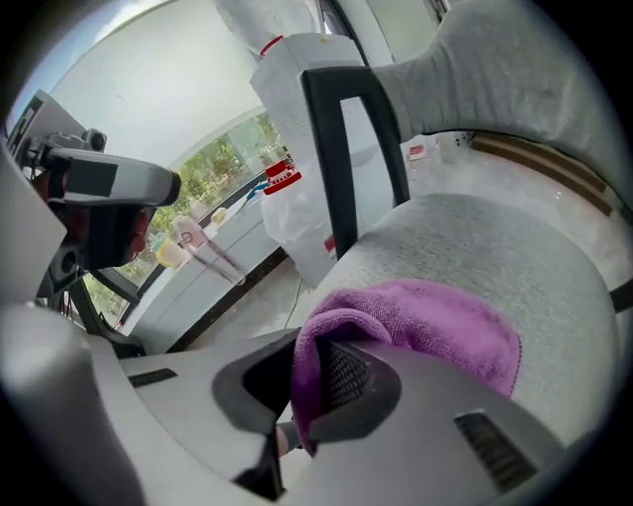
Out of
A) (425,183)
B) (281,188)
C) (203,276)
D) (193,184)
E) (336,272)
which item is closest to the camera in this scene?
(336,272)

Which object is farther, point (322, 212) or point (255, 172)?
point (255, 172)

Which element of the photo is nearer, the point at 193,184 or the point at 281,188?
the point at 281,188

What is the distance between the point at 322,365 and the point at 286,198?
40.3 cm

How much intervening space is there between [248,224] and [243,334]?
585 millimetres

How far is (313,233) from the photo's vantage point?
46.8 cm

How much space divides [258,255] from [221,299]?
352mm

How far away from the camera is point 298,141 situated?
1.519ft

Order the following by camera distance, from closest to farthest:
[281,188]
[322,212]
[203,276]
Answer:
[281,188] < [322,212] < [203,276]

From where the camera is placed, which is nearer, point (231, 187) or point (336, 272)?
point (336, 272)

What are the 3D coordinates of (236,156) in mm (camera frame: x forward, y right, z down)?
(820, -510, -660)

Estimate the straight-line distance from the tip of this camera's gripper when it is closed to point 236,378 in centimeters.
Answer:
6.4

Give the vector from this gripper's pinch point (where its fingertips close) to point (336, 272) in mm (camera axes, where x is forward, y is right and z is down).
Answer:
(66, 34, -34)

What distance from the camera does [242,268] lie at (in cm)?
78.9

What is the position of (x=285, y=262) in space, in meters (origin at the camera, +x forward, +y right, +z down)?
(0.920, -0.178, 0.040)

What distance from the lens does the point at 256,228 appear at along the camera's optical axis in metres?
0.747

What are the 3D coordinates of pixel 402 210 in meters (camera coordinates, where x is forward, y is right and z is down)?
(0.195, 0.129, -0.066)

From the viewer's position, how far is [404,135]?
0.166 meters

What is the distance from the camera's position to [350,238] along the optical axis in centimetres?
20.0

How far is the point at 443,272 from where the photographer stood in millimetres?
117

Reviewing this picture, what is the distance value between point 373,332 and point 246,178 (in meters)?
1.155

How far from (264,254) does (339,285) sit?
750 mm

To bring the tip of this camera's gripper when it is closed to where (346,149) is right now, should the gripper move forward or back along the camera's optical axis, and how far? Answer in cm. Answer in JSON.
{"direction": "forward", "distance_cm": 3.1}

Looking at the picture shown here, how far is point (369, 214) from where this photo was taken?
24.46 inches

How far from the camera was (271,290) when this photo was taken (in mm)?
824

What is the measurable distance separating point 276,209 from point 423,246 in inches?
15.14

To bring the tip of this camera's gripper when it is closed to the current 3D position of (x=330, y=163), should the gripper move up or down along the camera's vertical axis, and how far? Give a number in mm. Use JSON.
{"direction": "up", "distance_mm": 146}
